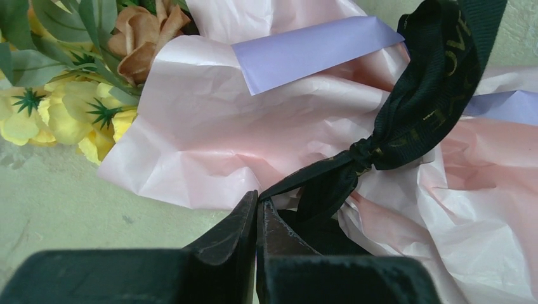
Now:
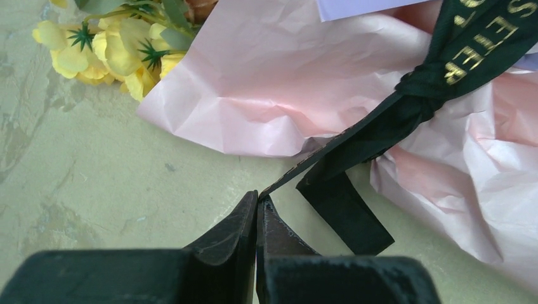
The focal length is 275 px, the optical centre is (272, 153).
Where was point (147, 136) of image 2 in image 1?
[101, 189]
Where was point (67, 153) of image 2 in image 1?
[20, 212]
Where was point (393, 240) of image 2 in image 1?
hidden
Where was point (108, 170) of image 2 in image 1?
[65, 227]
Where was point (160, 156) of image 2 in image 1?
[116, 208]
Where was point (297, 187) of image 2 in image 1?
hidden
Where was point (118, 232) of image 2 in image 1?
hidden
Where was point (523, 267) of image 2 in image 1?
out of view
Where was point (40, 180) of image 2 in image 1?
out of view
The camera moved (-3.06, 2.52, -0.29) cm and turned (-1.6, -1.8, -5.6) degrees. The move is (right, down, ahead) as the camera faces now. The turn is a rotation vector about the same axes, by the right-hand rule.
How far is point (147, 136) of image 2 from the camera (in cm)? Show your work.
In image 1: (101, 189)
Lens distortion: small
Corrected for the turn = (101, 189) rotated by (1.6, 1.8, 5.6) degrees = (111, 165)
Shift in x = 111 - 147 = -36 px
Pixels from centre = 111 - 272 = -161 px
Depth = (focal length × move right - pixels from centre × move ahead) / shift = (275 × (-3.06) - (-161) × (-0.29)) / (-36) = (-841.5 - 46.69) / (-36) = -888.19 / (-36) = 24.7 cm
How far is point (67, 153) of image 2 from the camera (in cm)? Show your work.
In image 1: (20, 212)
Lens distortion: small
Corrected for the turn = (20, 212) rotated by (1.6, 1.8, 5.6) degrees = (32, 179)
Shift in x = 32 - 67 = -35 px
Pixels from centre = 32 - 272 = -240 px
Depth = (focal length × move right - pixels from centre × move ahead) / shift = (275 × (-3.06) - (-240) × (-0.29)) / (-35) = (-841.5 - 69.6) / (-35) = -911.1 / (-35) = 26.0 cm
